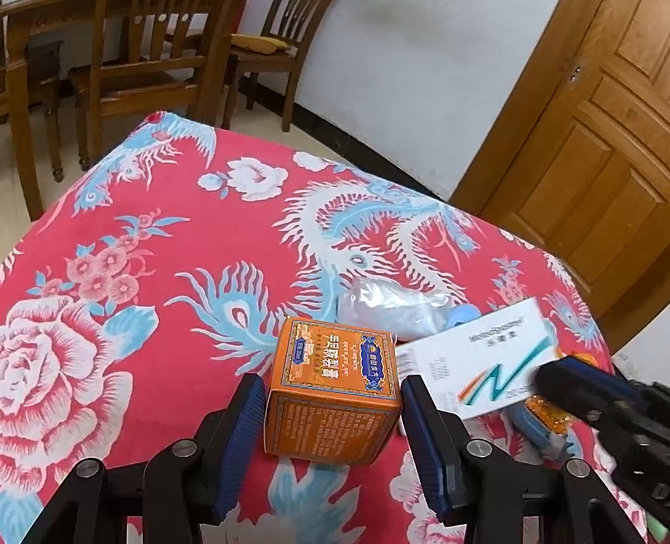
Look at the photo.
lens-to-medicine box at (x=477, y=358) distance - 15.0 cm
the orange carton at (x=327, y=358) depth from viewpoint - 12.5 cm
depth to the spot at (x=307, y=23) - 131.3 cm
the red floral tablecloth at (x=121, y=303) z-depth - 17.4 cm
